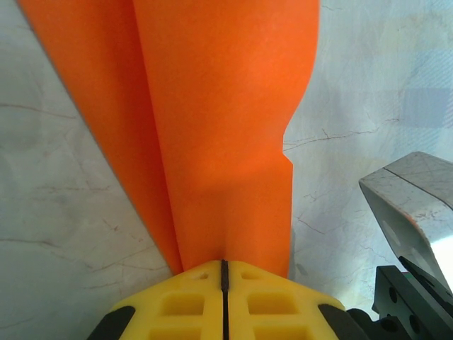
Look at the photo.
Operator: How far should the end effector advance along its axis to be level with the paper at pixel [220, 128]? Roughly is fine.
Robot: 12 mm.
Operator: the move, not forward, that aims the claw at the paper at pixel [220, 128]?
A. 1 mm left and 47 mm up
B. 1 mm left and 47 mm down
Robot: A.
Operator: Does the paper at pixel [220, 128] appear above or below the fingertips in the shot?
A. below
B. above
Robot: B.
